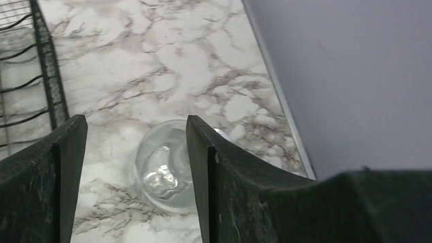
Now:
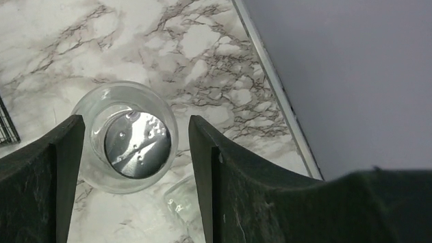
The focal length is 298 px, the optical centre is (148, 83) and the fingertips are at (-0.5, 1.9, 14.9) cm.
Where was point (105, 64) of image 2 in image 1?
[159, 113]
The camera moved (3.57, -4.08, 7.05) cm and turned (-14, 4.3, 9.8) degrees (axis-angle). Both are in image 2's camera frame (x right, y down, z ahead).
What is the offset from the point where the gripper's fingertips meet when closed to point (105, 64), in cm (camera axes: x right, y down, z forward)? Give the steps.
In image 1: (159, 113)
Lens distortion: small
Without the rotation = (159, 113) rotated by (14, -4.3, -9.8) degrees = (135, 40)
Disparity in x = 135 - 105 = 30 px
Pixels from centre = 135 - 148 = -13 px
Depth = (focal length × move right - pixels from centre × move ahead) / disparity = (298 × 3.57 - (-13) × 7.05) / 30 = (1063.86 - (-91.65)) / 30 = 1155.51 / 30 = 38.5 cm
Right of the camera ≈ -5.5 cm
Down from the camera ≈ -2.6 cm
From the fingertips = (right, down, depth) - fingertips = (-5.5, -2.6, 38.5) - (-0.5, 1.9, 14.9) = (-5.0, -4.5, 23.6) cm
If I closed now, would that point be between the fingertips? no
